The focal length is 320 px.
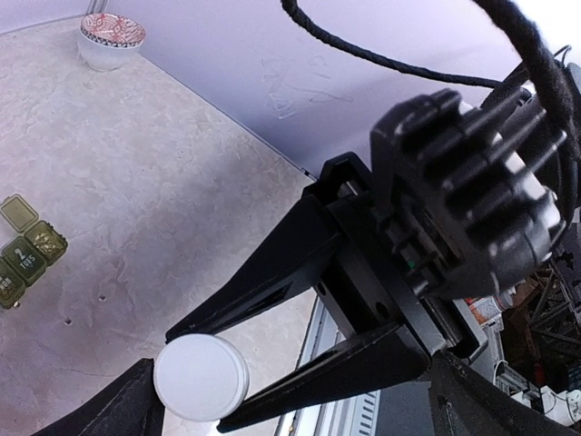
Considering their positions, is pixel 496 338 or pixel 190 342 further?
pixel 496 338

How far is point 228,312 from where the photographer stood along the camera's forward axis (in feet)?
0.357

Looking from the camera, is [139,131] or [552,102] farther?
[139,131]

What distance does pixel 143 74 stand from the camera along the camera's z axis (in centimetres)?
50.4

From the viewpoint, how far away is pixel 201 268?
13.58 inches

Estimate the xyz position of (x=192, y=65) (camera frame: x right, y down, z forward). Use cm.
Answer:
(-21.4, -32.8, 61.5)

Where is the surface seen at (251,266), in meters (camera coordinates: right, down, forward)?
(-0.014, 0.017, 0.113)

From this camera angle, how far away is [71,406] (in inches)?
7.13

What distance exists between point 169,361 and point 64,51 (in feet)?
1.950

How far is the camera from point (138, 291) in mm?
284

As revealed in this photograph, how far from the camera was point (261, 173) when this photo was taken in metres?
0.522

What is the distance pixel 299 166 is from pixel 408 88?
0.283 m

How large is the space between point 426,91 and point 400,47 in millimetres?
95

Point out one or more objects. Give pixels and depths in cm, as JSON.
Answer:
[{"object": "tabletop", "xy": [182, 163], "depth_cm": 42.6}, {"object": "dark green pill box", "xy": [25, 259], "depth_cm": 20.5}, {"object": "white round cap", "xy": [201, 379], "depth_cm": 8.4}]

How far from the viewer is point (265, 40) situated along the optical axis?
1.822ft

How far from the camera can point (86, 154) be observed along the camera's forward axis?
335mm

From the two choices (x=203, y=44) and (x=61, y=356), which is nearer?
(x=61, y=356)

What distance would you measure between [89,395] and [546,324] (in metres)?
4.036
